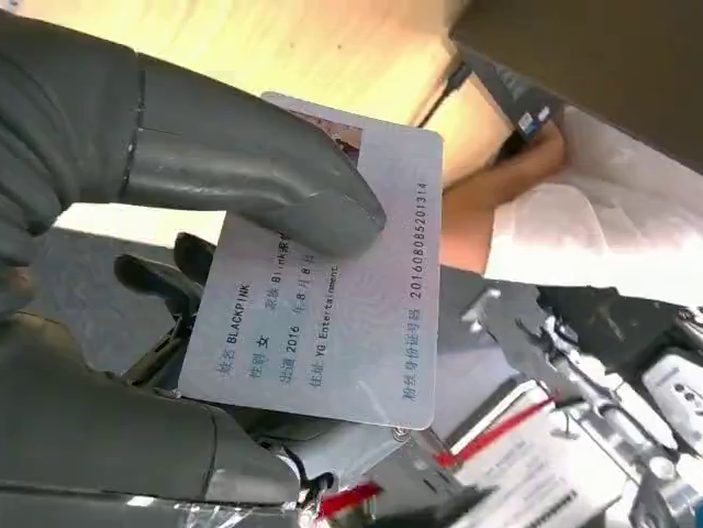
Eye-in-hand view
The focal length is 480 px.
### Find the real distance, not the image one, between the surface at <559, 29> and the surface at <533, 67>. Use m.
0.029 m

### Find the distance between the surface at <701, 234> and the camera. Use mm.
537 mm

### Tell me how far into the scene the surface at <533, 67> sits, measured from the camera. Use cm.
32.0 cm

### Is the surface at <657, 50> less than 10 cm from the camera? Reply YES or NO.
NO

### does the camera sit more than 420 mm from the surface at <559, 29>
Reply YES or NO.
NO

